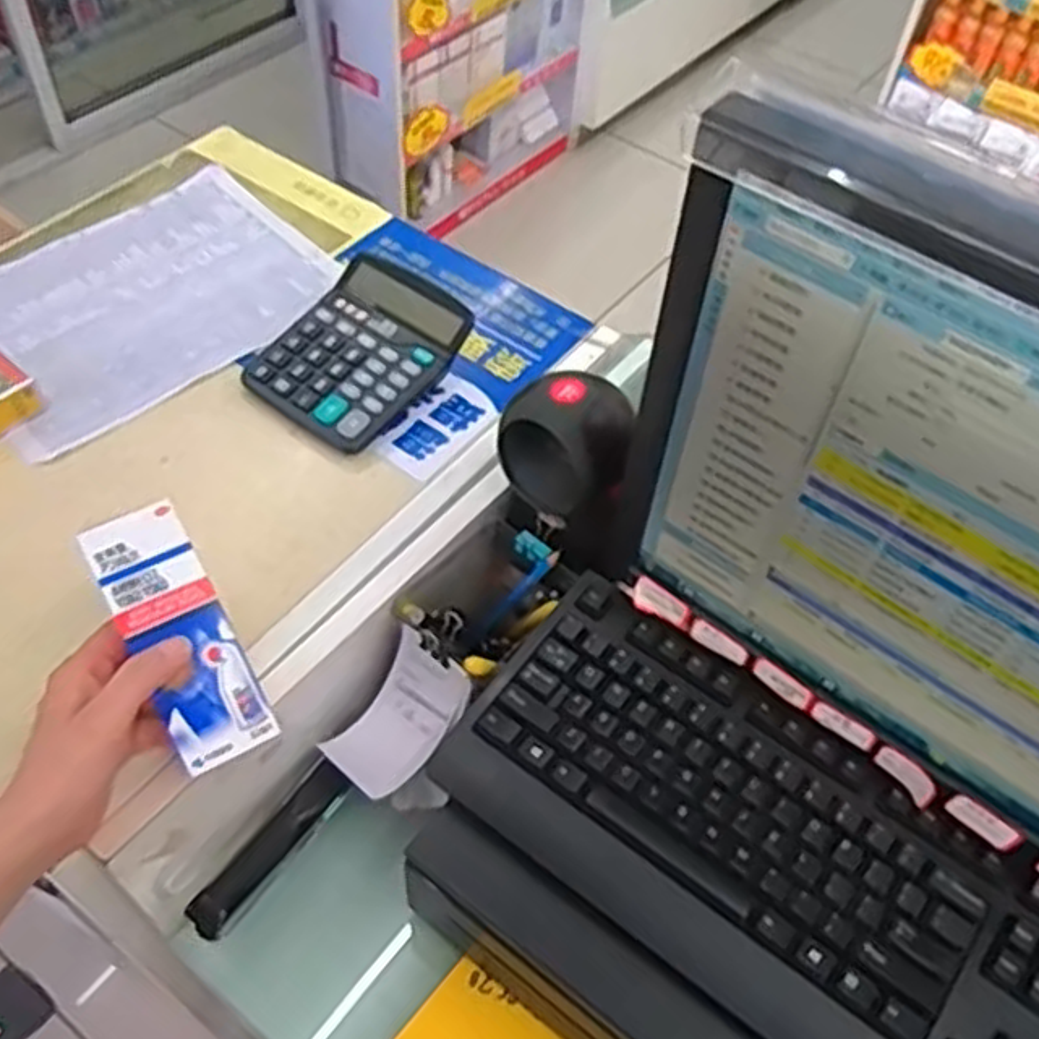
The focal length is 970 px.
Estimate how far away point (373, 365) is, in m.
0.696
